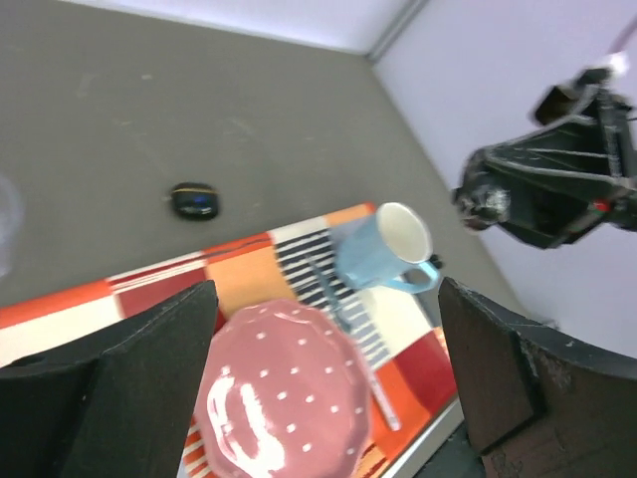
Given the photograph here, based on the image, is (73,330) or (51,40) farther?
(51,40)

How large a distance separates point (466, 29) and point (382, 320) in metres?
0.642

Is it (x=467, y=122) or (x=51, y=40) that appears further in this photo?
(x=467, y=122)

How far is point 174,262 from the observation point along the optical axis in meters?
0.391

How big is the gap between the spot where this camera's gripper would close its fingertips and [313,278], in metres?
0.345

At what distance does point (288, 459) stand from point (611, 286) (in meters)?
0.673

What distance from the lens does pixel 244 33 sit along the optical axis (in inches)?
26.97

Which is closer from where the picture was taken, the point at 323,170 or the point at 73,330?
the point at 73,330

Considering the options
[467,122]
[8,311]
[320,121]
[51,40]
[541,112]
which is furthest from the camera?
[467,122]

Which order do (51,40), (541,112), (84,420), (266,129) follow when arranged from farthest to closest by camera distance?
(266,129) > (51,40) > (541,112) > (84,420)

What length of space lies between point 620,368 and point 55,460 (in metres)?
0.102

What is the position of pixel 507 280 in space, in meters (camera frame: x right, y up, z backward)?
(0.369, -0.082, -0.778)

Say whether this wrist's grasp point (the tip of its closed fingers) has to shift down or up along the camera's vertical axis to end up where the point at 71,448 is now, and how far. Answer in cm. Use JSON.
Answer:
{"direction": "down", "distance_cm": 1.8}

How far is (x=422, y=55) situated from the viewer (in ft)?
2.866

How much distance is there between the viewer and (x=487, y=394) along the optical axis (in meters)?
0.103

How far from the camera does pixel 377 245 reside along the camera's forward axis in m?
0.442

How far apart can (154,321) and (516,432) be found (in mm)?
92

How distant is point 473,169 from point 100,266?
336mm

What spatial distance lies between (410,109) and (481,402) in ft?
2.965

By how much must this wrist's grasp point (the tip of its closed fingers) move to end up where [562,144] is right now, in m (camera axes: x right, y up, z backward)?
(0.168, 0.086, -0.122)

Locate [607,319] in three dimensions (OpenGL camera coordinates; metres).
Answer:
(0.536, -0.150, -0.725)

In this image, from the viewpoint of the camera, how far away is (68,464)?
0.231 ft

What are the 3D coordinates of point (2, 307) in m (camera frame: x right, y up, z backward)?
(-0.255, -0.054, -0.306)

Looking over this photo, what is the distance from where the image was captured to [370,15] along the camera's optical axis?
839mm

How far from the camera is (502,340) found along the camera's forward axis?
9.4 cm

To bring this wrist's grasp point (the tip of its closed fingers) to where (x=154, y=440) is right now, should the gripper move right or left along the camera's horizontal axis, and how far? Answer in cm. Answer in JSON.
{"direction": "left", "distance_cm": 4.4}

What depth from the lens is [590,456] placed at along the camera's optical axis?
0.211 feet
